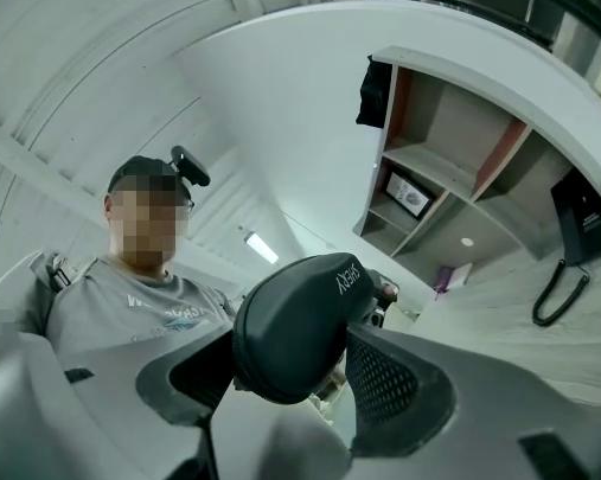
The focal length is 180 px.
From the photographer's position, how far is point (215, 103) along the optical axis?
1.126m

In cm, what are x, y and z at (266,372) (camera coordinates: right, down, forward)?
(-1.7, 6.9, 8.0)

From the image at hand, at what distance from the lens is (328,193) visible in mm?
1170

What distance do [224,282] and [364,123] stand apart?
3296 mm

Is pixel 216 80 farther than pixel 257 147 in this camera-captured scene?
No

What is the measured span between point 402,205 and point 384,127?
0.414m

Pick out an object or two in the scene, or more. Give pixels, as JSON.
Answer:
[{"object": "closed black glasses case", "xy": [295, 321]}]

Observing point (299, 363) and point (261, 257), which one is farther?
point (261, 257)

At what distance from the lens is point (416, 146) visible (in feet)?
1.517

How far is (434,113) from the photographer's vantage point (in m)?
0.364

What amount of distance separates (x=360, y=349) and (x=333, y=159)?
90.8 centimetres

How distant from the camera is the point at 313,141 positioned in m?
0.840

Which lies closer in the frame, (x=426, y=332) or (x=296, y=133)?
(x=426, y=332)

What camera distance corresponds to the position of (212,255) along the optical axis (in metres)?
2.482

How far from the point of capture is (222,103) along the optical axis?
1068mm

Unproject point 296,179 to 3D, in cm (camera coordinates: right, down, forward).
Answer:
(-2.4, -45.9, 132.5)

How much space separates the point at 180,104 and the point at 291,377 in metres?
1.875

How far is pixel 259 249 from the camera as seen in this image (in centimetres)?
269.3
